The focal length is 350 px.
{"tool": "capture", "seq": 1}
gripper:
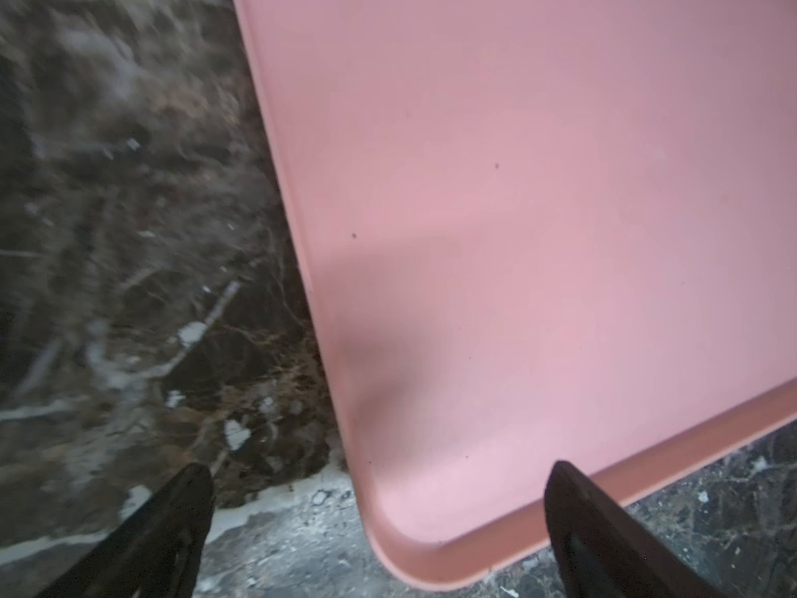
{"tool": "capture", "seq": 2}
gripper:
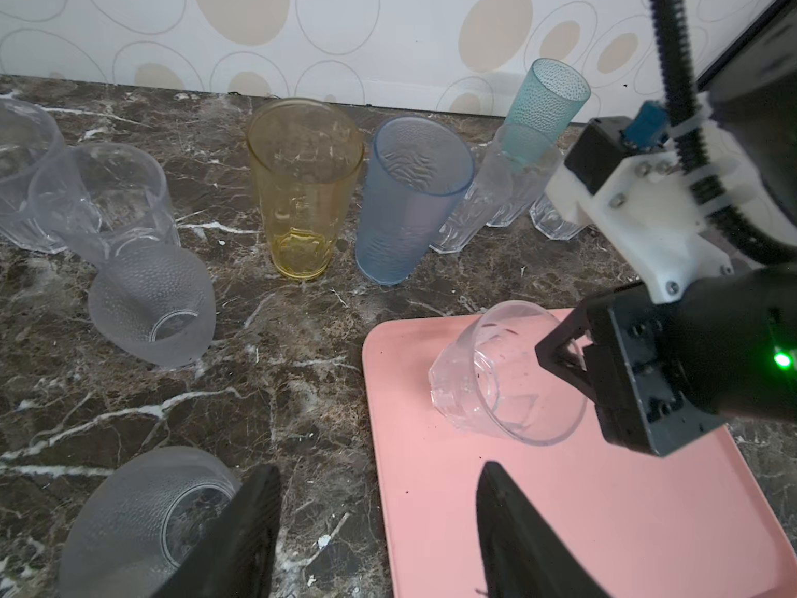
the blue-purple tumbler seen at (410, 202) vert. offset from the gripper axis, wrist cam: up 2.5 cm
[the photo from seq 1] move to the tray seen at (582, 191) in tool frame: right 10.1 cm, up 5.1 cm, forward 10.5 cm
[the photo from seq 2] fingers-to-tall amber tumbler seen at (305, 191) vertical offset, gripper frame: up 3.5 cm
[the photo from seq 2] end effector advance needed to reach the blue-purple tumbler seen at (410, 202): 19.5 cm
